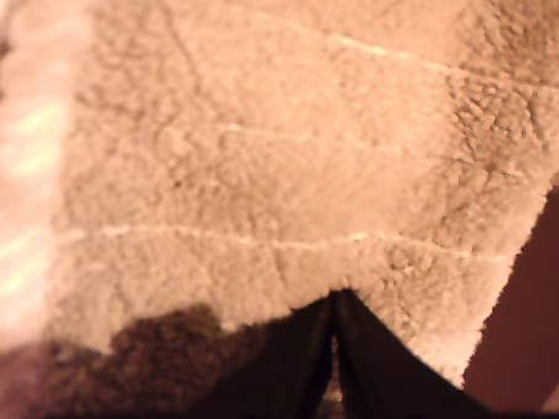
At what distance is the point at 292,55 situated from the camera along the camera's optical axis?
0.11m

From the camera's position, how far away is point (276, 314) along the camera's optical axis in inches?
4.68

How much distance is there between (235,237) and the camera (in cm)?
11.3

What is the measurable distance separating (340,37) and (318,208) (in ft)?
0.12

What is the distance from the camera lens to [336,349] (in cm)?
12.0

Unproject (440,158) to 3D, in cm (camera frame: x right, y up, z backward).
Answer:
(3.6, 1.1, -12.2)

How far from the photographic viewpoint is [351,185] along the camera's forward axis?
11.9 cm

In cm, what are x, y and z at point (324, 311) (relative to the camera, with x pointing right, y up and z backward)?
(0.9, -2.2, -11.7)

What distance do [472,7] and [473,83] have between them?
0.02 m

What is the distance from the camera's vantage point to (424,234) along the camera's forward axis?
123mm

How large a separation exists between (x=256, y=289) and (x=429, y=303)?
4.0 centimetres

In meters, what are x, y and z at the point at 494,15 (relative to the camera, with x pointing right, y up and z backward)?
(0.046, 0.042, -0.116)

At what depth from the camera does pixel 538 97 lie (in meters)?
0.12

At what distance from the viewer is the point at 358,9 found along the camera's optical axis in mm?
110

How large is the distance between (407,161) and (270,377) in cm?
5.7

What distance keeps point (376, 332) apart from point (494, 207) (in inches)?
1.66

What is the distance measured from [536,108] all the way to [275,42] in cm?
6.0

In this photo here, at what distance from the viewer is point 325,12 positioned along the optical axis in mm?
109
